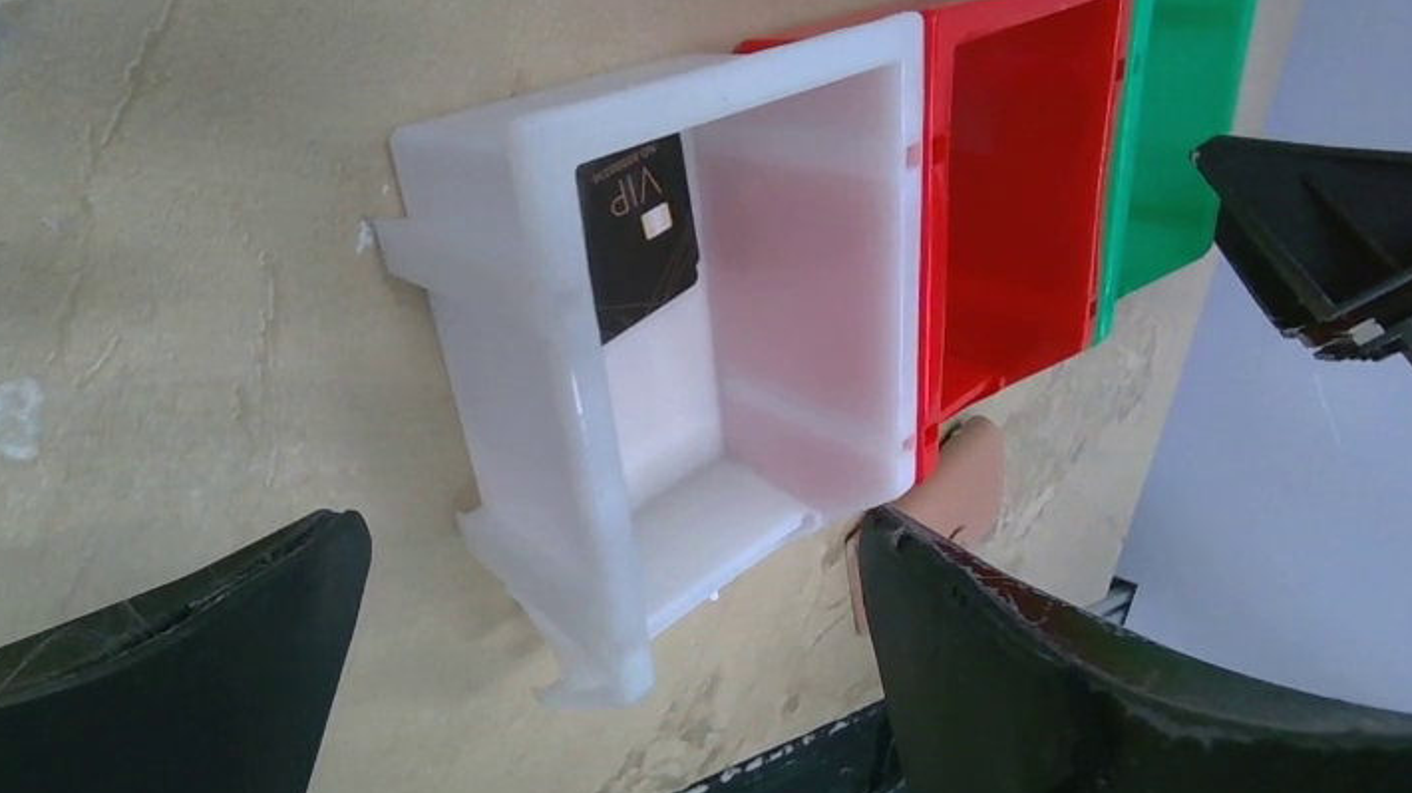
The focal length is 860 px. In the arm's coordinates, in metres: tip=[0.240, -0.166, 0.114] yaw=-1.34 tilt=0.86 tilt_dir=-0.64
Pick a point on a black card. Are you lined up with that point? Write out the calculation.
Black card: pixel (631, 185)
Spot straight below the gripper: (355, 384)
Error right in the picture ≈ 0.086 m
Error up in the picture ≈ 0.047 m
Picture right, in the arm's axes = (cos(yaw), sin(yaw)) = (cos(-1.34), sin(-1.34)) = (0.229, -0.973)
Picture up, in the arm's axes = (-sin(yaw), cos(yaw)) = (0.973, 0.229)
Move = error right × picture right + error up × picture up = 0.086 × (0.229, -0.973) + 0.047 × (0.973, 0.229) = (0.065, -0.073) m
Goal = tip + move = (0.240, -0.166) + (0.065, -0.073) = (0.305, -0.239) m
Distance to move = √(0.065² + (-0.073)²) = 0.098 m
Lined up (within 0.02 m)? 0.098 ≥ 0.02, so no
